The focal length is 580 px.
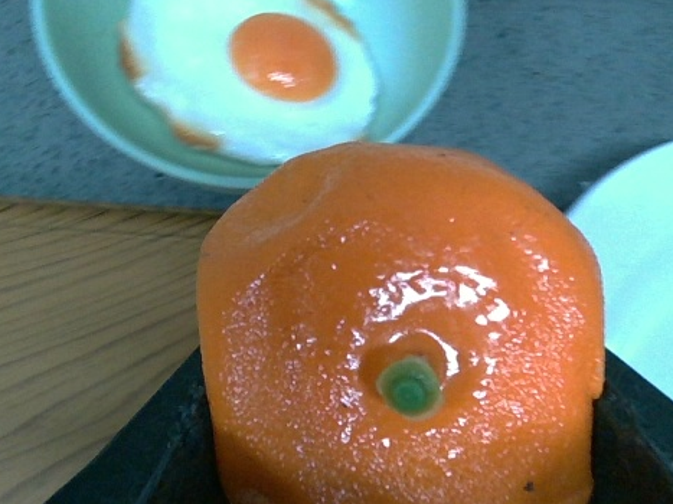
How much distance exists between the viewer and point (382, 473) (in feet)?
0.24

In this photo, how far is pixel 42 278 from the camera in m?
0.19

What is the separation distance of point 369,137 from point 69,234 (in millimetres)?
107

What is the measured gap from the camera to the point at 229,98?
195 mm

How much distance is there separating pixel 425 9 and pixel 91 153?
0.433ft

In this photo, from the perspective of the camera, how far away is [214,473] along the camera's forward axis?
0.08m

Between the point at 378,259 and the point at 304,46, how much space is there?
0.15 metres

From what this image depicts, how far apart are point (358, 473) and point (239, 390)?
19mm

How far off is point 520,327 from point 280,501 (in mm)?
39

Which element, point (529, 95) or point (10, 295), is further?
point (529, 95)

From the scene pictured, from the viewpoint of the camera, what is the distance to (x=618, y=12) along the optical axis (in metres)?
0.26

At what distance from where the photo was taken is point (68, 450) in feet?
0.59

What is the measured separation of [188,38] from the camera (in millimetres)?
198

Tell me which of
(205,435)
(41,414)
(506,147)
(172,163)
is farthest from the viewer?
(506,147)

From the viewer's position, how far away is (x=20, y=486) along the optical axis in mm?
176

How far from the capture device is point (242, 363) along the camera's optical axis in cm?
7.6

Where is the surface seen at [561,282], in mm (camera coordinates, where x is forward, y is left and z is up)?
(78, -30, -4)

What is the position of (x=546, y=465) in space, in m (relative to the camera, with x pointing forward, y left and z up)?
(0.076, -0.028, -0.028)

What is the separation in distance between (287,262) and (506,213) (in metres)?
0.03

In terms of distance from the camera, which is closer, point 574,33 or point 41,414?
point 41,414

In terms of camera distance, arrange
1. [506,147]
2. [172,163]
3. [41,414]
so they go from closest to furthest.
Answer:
[172,163], [41,414], [506,147]

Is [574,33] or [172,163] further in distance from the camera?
[574,33]

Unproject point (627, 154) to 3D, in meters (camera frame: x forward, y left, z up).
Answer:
(0.240, -0.123, 0.041)
